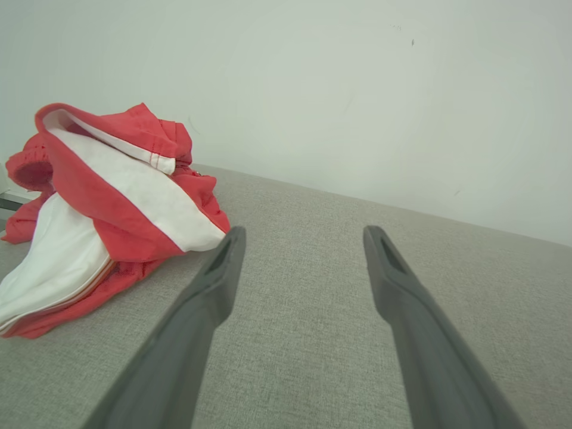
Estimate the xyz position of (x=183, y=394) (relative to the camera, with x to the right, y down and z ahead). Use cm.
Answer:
(-2.3, 4.0, 6.2)

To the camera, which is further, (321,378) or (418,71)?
(418,71)

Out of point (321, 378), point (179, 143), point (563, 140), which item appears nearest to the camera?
point (321, 378)

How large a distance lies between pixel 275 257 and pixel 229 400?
14.4cm

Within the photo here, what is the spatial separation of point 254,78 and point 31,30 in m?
0.497

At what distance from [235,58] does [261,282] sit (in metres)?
0.478

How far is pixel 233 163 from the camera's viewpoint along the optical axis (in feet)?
2.199

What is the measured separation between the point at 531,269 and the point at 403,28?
43.5 centimetres

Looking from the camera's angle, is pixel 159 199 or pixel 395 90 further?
pixel 395 90

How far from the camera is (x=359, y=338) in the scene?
0.768 ft

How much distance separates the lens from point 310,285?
27.7 centimetres

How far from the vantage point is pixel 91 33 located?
0.605m

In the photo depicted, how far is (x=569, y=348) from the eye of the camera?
0.805 ft

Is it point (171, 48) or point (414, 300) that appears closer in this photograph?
point (414, 300)

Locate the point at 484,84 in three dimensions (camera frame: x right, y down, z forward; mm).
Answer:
(357, -236, 506)

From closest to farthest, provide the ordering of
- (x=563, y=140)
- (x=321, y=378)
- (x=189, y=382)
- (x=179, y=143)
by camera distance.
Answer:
(x=189, y=382) → (x=321, y=378) → (x=179, y=143) → (x=563, y=140)

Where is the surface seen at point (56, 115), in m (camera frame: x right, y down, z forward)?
(-0.153, -0.066, 0.199)

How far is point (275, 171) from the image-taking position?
0.658 metres

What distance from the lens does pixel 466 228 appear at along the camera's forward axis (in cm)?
43.5

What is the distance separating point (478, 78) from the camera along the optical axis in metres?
0.504

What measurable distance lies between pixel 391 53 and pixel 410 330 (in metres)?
0.571

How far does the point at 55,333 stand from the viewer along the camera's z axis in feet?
0.713

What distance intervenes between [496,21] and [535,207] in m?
0.372
